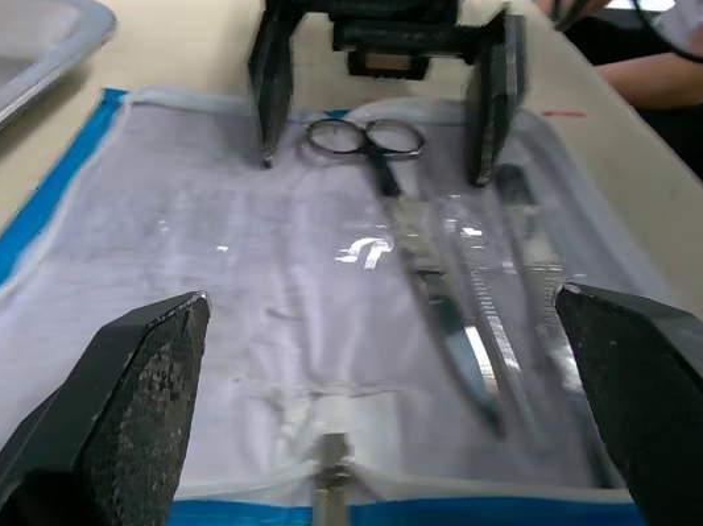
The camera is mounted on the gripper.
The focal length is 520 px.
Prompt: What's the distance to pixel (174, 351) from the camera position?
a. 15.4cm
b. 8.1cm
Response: b

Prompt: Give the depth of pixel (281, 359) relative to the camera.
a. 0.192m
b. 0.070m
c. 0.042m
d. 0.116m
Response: d

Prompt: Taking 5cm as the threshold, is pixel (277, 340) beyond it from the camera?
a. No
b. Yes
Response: b

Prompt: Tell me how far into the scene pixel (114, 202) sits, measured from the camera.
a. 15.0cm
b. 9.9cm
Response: a

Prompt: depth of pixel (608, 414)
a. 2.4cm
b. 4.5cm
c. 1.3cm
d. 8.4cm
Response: d

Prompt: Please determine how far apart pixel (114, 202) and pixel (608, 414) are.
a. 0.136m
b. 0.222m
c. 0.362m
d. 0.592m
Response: a

